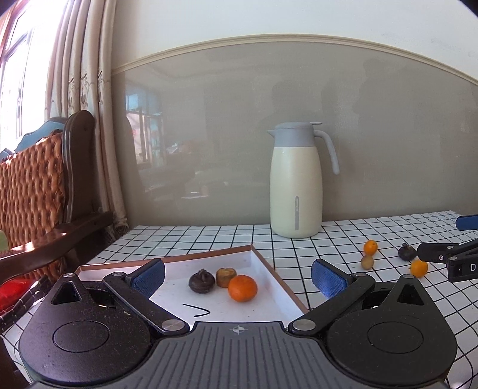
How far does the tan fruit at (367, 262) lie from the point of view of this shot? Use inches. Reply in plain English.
In this image, the depth of the tan fruit at (367, 262) is roughly 13.9 in.

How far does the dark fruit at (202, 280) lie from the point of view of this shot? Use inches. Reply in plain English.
In this image, the depth of the dark fruit at (202, 280) is roughly 13.2 in.

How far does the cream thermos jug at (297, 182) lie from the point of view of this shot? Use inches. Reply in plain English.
In this image, the depth of the cream thermos jug at (297, 182) is roughly 19.4 in.

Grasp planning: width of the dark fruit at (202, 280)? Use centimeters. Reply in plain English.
From the image, the width of the dark fruit at (202, 280) is estimated at 4.1 cm.

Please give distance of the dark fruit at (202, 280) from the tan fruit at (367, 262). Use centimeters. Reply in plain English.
The vector from the dark fruit at (202, 280) to the tan fruit at (367, 262) has a length of 29.4 cm.

